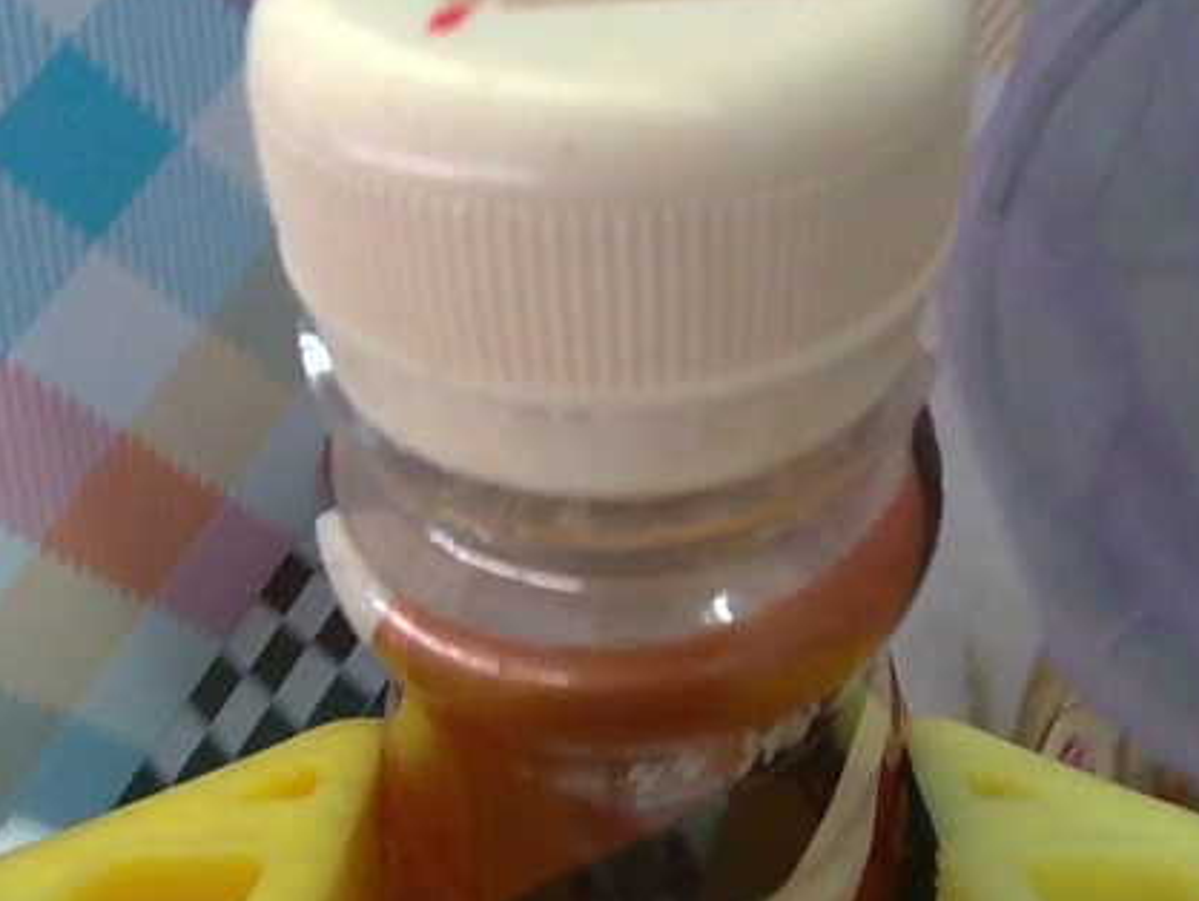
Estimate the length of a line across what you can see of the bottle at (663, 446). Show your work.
Physical size ≈ 3.5 cm
Edge pixels: (334, 446), (910, 446)
Size in pixels = 910 - 334 = 576 px
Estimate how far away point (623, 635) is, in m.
0.061
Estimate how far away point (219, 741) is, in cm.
68.8
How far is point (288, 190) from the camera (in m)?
0.057
